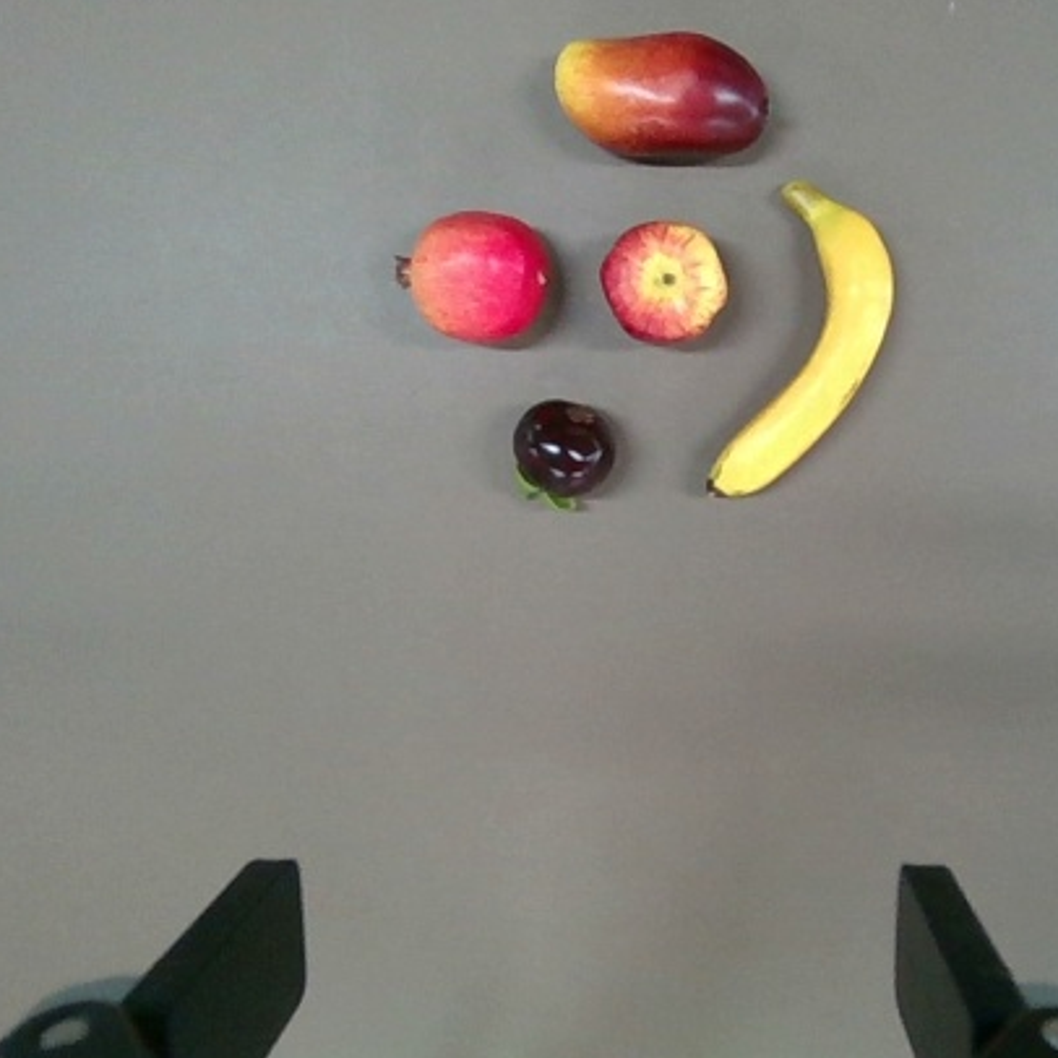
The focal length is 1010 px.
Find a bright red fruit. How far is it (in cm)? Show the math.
Pixel: (478, 269)
Opposite edges: (474, 212), (474, 340)
Size in pixels = 340 − 212 = 128 px
Actual size ≈ 7.0 cm
Distance from the camera = focal length × actual size / size in pixels = 1010 × 7.0 / 128 = 55.2 cm
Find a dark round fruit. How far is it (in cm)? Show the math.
Pixel: (564, 439)
Opposite edges: (514, 449), (613, 449)
Size in pixels = 613 − 514 = 99 px
Actual size ≈ 5.8 cm
Distance from the camera = focal length × actual size / size in pixels = 1010 × 5.8 / 99 = 59.2 cm
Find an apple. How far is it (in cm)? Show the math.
Pixel: (663, 269)
Opposite edges: (603, 282), (725, 282)
Size in pixels = 725 − 603 = 122 px
Actual size ≈ 6.8 cm
Distance from the camera = focal length × actual size / size in pixels = 1010 × 6.8 / 122 = 56.3 cm
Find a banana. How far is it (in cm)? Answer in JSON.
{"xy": [785, 431], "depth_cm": 59.8}
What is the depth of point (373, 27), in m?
0.60
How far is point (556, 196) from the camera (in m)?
0.62
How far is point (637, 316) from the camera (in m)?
0.56
